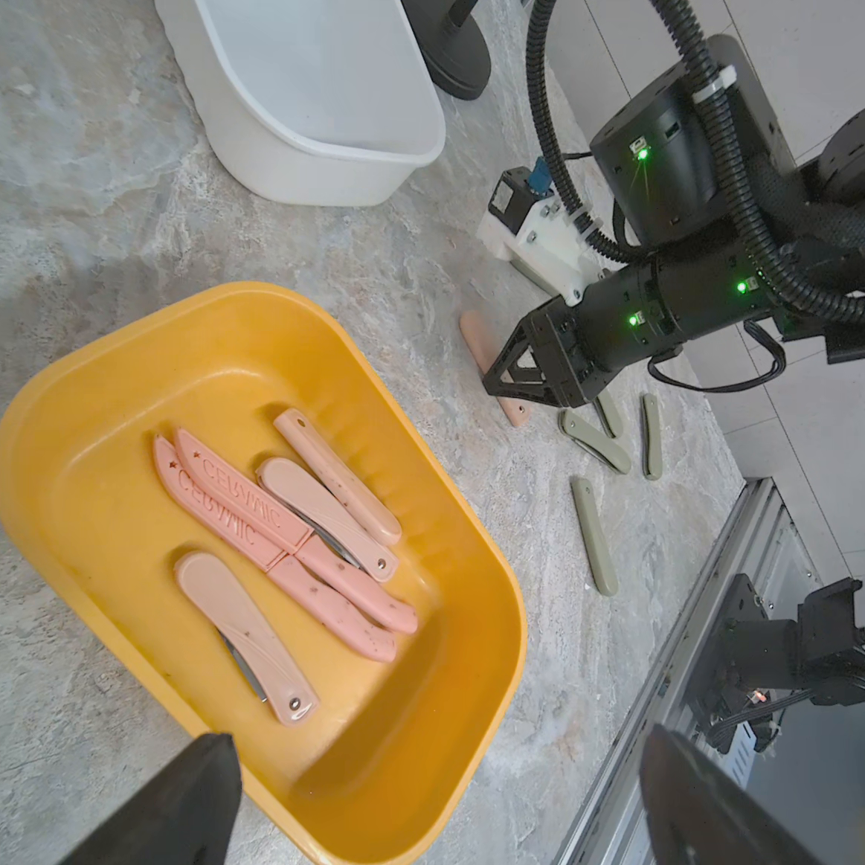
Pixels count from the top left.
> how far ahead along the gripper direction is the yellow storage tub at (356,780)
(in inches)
Roughly 4.0 in
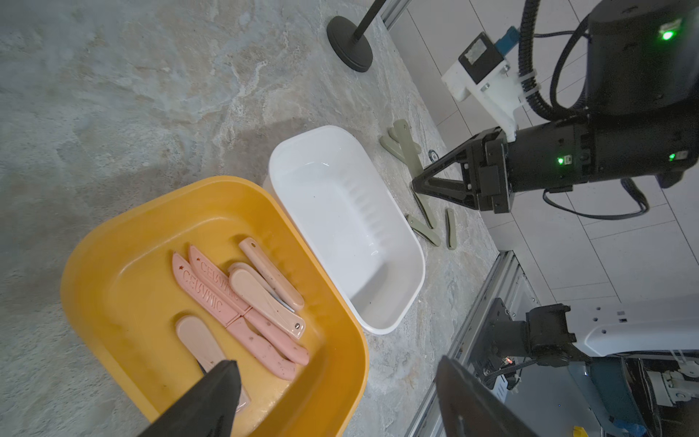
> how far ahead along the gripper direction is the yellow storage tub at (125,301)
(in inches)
Roughly 3.7 in
